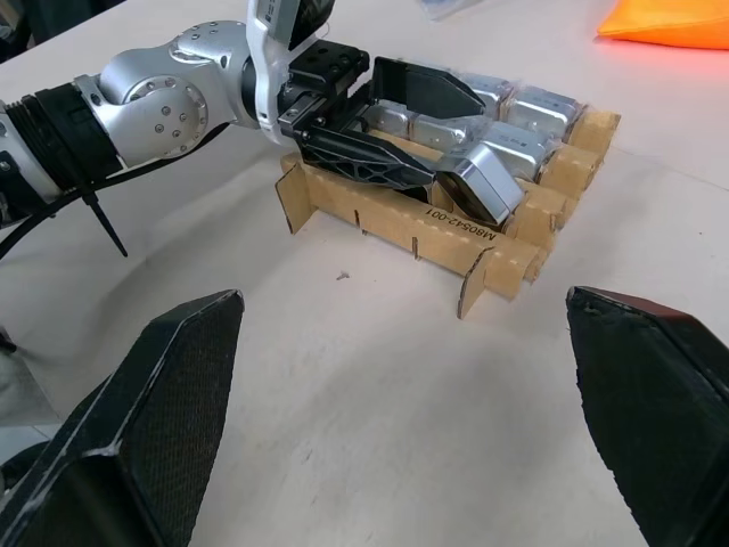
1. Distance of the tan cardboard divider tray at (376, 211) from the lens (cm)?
About 27.0 cm.
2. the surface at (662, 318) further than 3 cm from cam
Yes.
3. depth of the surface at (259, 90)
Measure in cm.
About 24.8 cm.
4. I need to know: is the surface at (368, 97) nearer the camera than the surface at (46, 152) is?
No.
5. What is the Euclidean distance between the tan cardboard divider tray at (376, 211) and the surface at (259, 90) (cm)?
About 9.4 cm.
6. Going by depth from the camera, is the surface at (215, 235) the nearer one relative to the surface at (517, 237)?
No.
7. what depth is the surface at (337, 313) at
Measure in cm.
About 26.9 cm.
